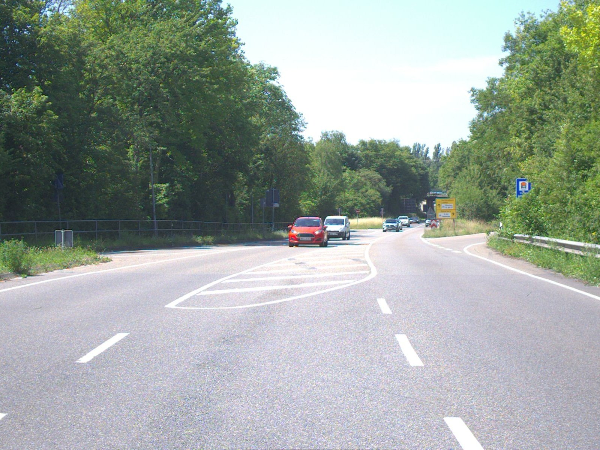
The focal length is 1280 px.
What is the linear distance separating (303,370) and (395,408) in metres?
2.20

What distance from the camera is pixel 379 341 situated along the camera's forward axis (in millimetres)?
14297

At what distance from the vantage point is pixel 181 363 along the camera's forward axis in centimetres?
1215

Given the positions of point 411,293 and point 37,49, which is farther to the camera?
point 37,49

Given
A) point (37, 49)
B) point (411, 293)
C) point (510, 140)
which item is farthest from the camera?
point (510, 140)

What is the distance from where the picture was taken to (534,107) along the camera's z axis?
5426 centimetres

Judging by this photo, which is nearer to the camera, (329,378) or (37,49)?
(329,378)

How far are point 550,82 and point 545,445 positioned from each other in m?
49.9

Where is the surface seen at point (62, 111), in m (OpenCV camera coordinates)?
(-9.99, -4.74, 54.04)

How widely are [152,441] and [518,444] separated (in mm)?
2331

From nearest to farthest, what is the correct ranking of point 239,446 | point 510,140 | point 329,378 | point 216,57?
point 239,446 → point 329,378 → point 510,140 → point 216,57

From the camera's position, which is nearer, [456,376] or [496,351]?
[456,376]

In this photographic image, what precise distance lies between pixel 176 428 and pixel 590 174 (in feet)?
96.8

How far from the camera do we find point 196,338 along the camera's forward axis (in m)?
14.4

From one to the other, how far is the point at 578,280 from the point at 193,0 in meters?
46.8

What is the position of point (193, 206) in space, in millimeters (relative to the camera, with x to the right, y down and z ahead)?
(-6467, -1104, 77930)

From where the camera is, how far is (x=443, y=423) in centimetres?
896

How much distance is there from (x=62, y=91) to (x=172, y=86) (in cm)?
1062

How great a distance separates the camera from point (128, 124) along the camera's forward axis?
64.7 metres

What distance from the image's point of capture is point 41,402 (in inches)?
379

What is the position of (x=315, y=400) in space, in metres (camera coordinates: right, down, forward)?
(0.12, 1.34, 9.90)

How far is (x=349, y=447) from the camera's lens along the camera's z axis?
799 centimetres

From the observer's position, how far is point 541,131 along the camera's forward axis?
54.4m
